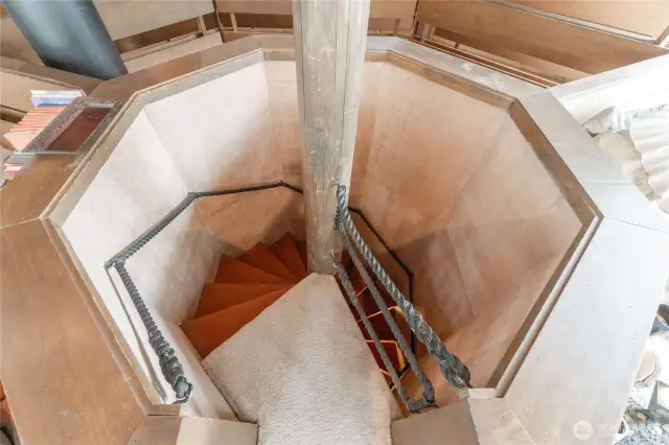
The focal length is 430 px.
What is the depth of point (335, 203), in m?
1.888
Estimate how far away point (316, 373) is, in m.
1.732
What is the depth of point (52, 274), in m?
1.448
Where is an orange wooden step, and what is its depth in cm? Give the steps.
Position in the image: (225, 323)
Opposite edges: (190, 342), (283, 291)
Apparent span = sqrt((283 - 190)^2 + (342 - 291)^2) = 106 px
Actual span: about 56.5 cm
Distance = focal length * actual span / apparent span = 430 * 56.5 / 106 = 229.2 cm
